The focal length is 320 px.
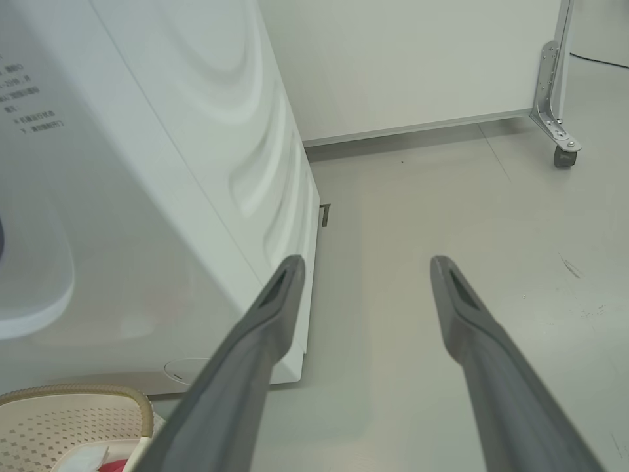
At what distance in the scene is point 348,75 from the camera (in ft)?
2.510

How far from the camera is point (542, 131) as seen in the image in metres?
0.830

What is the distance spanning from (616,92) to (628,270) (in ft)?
2.538

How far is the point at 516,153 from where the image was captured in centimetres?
78.6

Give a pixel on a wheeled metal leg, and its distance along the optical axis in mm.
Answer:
[554, 98], 756 mm

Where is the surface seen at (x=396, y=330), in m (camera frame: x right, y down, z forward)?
(0.135, 0.158, 0.522)

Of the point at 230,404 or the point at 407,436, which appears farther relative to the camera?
the point at 407,436

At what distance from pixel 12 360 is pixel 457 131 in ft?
3.488

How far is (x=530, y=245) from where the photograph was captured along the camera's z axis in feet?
1.878

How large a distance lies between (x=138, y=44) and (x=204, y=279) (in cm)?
18.5

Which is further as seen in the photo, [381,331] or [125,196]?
[381,331]

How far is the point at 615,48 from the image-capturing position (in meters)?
1.143

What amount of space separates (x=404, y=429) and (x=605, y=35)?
1.799 metres

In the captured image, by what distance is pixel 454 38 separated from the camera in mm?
694

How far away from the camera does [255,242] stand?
392 mm

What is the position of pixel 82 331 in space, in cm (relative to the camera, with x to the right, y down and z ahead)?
(-25.6, 10.6, 37.1)

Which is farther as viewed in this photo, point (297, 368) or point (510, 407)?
point (297, 368)

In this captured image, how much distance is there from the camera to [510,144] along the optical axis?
2.698ft
